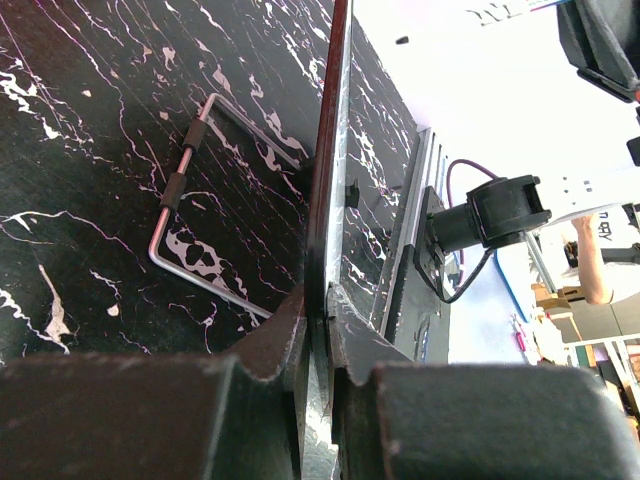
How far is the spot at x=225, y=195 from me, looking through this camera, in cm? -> 28.2 cm.
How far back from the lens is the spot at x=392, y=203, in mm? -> 527 mm.
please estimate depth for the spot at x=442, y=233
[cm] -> 56.2 cm.
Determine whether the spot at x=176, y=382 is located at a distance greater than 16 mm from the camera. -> Yes.
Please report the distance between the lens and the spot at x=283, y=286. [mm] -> 303 mm.
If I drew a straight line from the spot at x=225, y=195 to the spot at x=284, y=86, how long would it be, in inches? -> 6.7 in.
